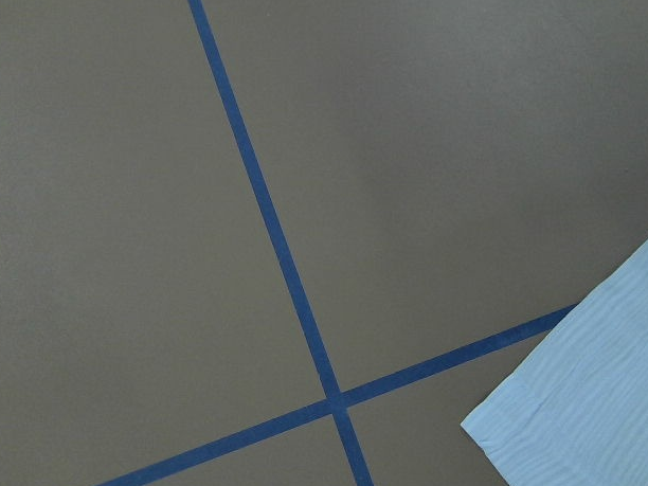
**Question:** Tell me the distance between the camera and the spot at pixel (176, 398). Reply in plain English.
**Answer:** 31.9 centimetres or so.

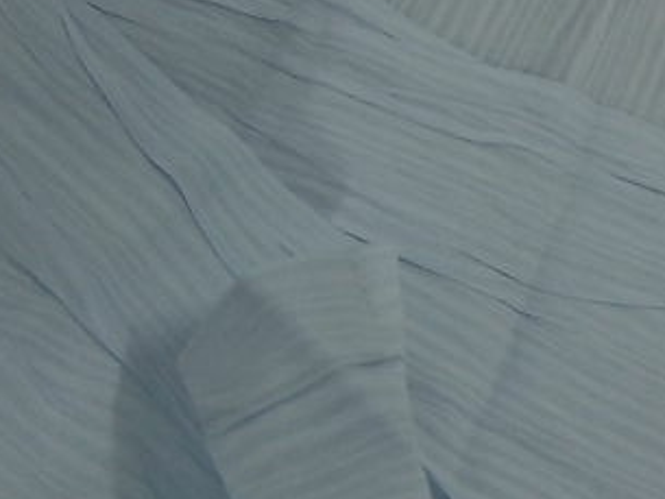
**Question:** Tell me the distance between the camera and the spot at pixel (635, 92). Reply in plain English.
**Answer:** 30.6 centimetres or so.

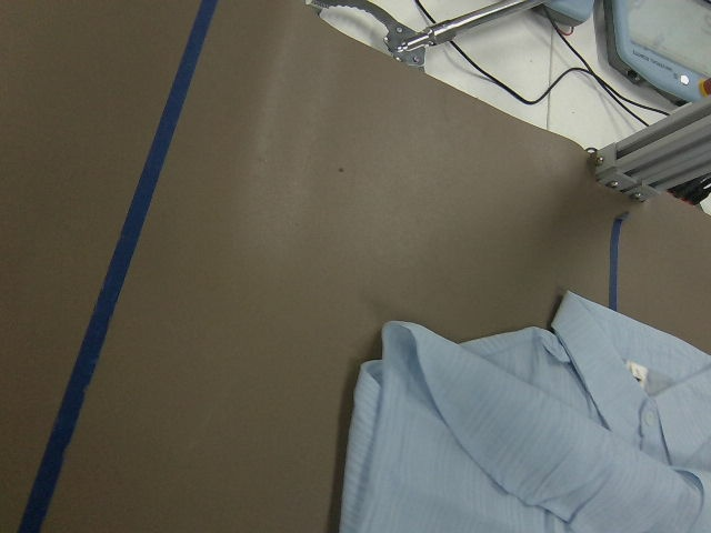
**Question:** Tell me the distance between the camera and the spot at pixel (360, 248). Reply in plain English.
**Answer:** 36.8 centimetres or so.

